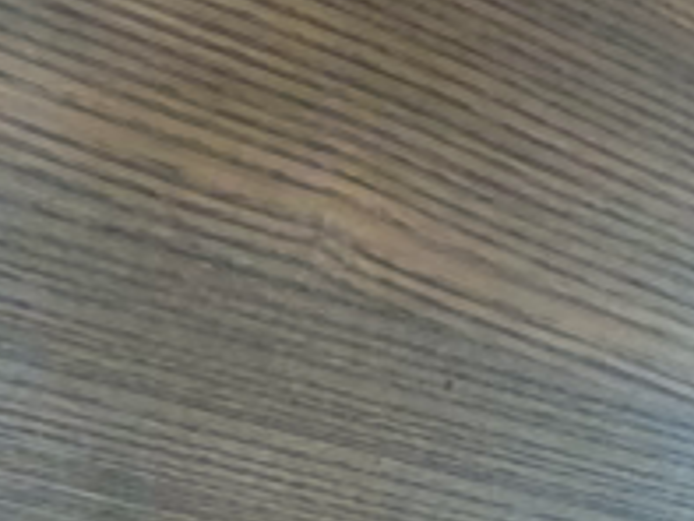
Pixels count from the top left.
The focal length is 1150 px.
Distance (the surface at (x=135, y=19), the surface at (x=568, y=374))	8.8 cm.
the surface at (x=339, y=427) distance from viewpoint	18.2 cm.
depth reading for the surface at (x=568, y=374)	18.7 cm.
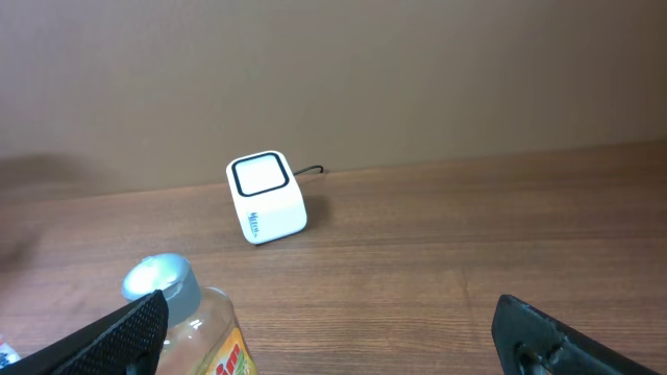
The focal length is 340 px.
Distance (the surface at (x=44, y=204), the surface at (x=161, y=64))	43.3 cm.
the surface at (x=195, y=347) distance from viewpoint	16.6 cm.
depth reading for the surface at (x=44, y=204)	71.9 cm.
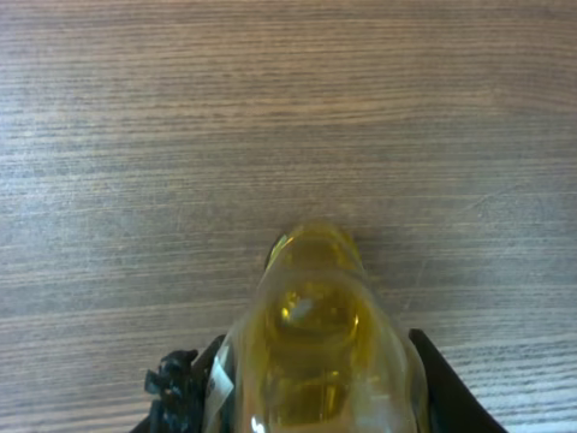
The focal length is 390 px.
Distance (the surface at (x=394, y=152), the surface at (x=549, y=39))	10.3 cm.
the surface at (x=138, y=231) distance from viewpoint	19.2 cm.
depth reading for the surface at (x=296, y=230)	19.2 cm.
